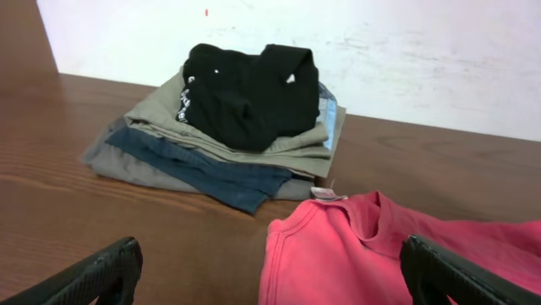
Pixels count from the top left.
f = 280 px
(1) How far ahead of your fingertips is the red cloth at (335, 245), counting only the way the gripper faces (centimeters)? Round it. Spell it out.
Solution: fourteen centimetres
(2) How far does the grey garment at (112, 163) sit to either side of the jaws (centimeters)? Round it. Spell it out.
Solution: left twenty centimetres
(3) What distance separates the grey garment at (112, 163) from the camera (centimeters)? Round it. Spell it out.
Solution: thirty-four centimetres
(4) How far across, left or right, is the red cloth from the jaws (centimeters)? Round it. Spell it out.
Solution: right six centimetres
